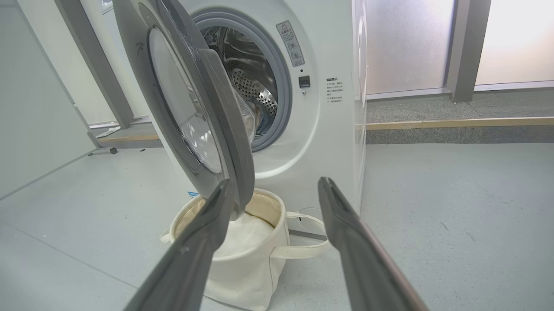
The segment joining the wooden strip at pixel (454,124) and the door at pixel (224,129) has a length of 1.11 meters.
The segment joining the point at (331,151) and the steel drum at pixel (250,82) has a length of 0.51 meters.
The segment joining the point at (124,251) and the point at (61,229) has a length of 0.53 meters.
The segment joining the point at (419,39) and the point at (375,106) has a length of 0.40 meters.
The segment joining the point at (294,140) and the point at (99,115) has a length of 2.30 meters.
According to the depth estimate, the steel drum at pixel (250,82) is 0.85 meters from the camera.
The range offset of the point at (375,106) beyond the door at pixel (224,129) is 0.98 meters.
